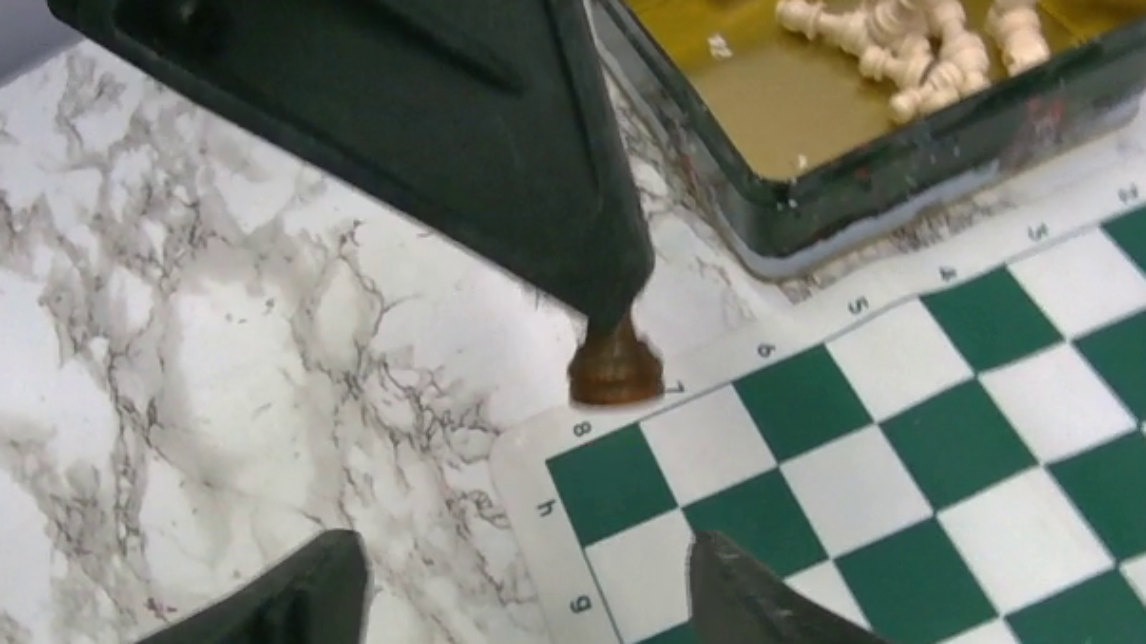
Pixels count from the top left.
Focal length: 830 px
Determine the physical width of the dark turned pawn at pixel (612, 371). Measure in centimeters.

1.4 centimeters

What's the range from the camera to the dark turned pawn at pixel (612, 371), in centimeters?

13.0 centimeters

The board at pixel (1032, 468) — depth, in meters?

0.269 meters

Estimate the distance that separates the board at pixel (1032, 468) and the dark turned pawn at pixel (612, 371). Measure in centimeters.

20.4 centimeters

